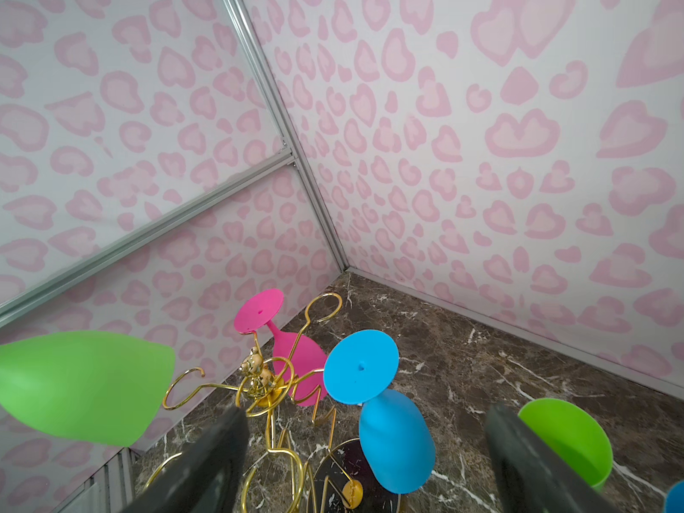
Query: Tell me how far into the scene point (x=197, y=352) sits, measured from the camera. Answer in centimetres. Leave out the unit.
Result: 80.9
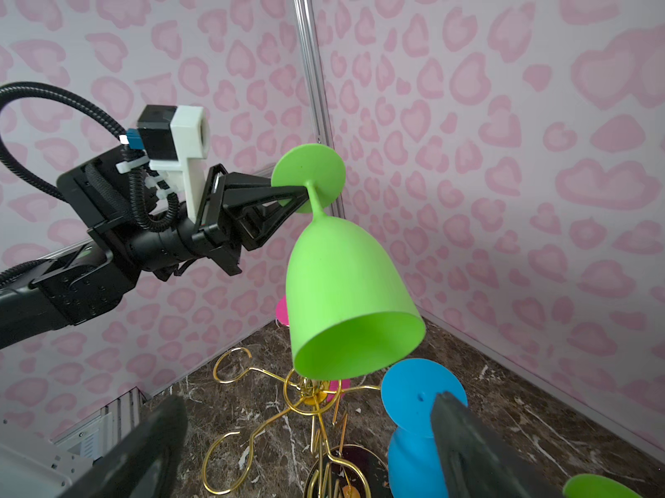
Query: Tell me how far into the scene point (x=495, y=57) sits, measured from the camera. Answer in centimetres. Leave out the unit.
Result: 45.3
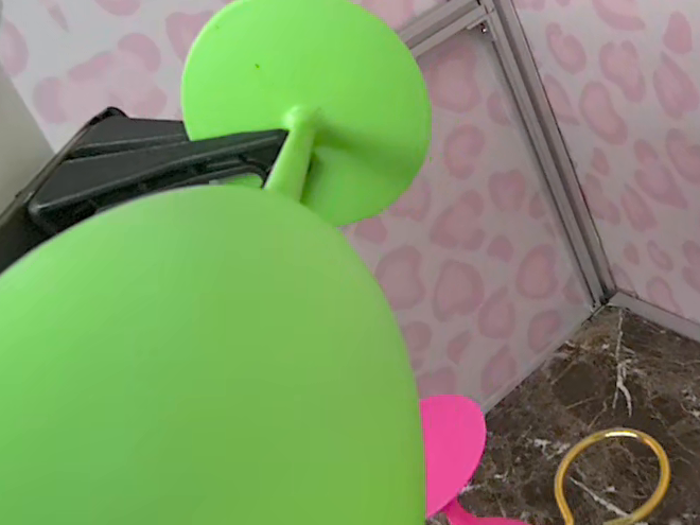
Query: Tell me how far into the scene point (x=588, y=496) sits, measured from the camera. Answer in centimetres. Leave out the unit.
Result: 66.1
